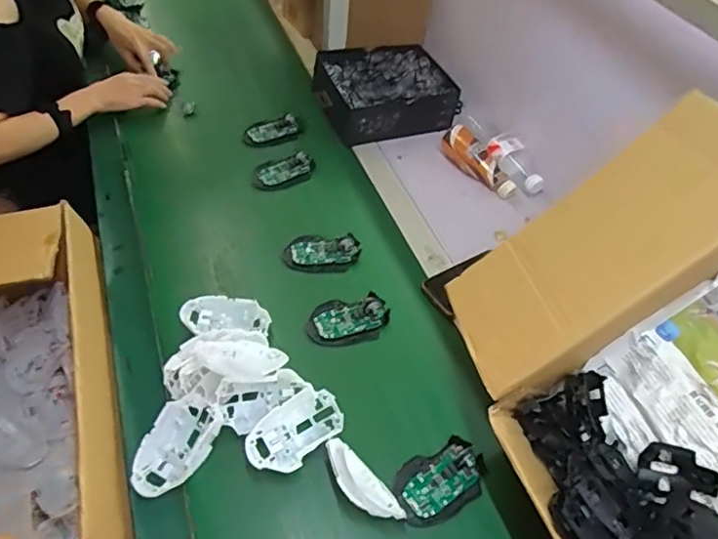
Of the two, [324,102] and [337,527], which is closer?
[337,527]

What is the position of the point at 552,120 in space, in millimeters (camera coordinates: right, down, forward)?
(362, -278, 1034)

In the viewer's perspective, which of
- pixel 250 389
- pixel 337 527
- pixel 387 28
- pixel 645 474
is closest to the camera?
pixel 645 474

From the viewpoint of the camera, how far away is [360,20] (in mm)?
1084

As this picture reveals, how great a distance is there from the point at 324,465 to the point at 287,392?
0.10 m

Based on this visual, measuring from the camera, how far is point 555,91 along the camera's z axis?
3.408 feet

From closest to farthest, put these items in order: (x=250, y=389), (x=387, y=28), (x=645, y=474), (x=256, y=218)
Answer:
1. (x=645, y=474)
2. (x=250, y=389)
3. (x=256, y=218)
4. (x=387, y=28)

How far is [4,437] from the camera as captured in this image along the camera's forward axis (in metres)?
0.77

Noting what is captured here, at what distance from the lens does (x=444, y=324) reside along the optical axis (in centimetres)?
81.0

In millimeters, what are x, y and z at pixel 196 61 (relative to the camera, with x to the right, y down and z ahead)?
(-329, -422, 1127)

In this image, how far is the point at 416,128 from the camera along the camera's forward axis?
105.1cm

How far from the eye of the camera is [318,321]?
757 millimetres

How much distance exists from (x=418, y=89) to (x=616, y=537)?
0.80 m

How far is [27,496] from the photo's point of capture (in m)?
0.72

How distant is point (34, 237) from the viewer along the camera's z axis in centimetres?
71.3

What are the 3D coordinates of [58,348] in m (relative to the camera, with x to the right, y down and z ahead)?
(-0.435, 0.114, 0.806)

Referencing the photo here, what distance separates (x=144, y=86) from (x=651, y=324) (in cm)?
92.6

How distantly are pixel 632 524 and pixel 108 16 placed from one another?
3.904 ft

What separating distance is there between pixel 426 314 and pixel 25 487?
58.5 cm

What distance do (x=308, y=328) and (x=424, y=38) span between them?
2.638 feet

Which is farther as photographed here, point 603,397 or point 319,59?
point 319,59

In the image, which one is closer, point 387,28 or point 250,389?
point 250,389

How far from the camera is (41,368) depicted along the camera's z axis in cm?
80.9
